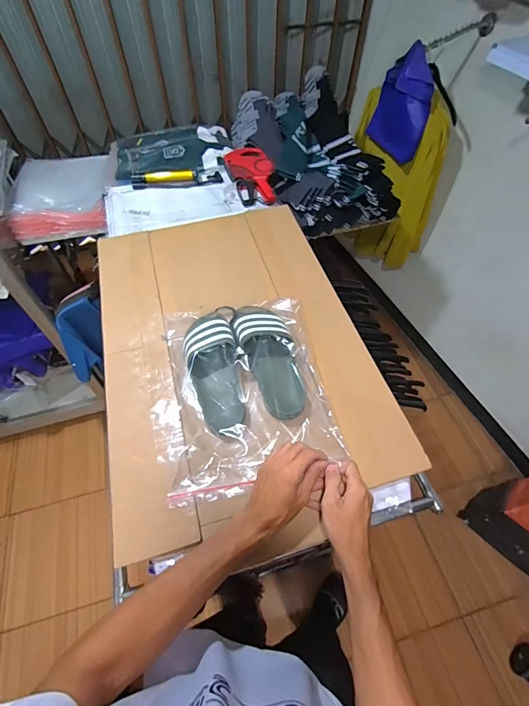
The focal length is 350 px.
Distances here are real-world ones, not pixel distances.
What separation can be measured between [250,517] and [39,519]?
54.96 inches

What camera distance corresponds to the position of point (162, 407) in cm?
63.6

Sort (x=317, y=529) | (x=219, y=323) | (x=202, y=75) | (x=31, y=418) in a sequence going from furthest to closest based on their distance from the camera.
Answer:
(x=202, y=75), (x=31, y=418), (x=219, y=323), (x=317, y=529)

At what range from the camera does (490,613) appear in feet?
4.085

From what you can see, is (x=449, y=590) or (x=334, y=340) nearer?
(x=334, y=340)

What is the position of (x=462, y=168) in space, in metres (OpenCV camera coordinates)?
(0.828, -0.772, 1.474)

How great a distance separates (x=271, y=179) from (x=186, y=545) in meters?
0.963

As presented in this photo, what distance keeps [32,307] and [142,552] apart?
3.012 feet

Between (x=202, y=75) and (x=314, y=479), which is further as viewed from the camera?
(x=202, y=75)

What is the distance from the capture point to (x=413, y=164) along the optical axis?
1410 mm

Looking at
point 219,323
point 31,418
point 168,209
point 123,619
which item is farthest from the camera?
point 31,418

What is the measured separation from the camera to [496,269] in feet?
4.823

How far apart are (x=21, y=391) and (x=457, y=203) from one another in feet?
6.827

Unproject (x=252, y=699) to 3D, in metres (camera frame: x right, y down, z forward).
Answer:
(-0.012, 0.365, 0.371)

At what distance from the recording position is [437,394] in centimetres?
172.3

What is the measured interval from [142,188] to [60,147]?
1.277 metres

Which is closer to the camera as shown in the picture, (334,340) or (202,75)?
(334,340)

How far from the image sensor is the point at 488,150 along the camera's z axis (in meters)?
1.361

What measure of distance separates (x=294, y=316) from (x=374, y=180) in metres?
0.575

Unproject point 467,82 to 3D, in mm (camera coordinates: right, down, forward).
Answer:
(784, -1044, 1359)

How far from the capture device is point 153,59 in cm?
169.5

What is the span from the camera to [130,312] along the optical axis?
753 mm

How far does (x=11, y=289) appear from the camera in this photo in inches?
39.65
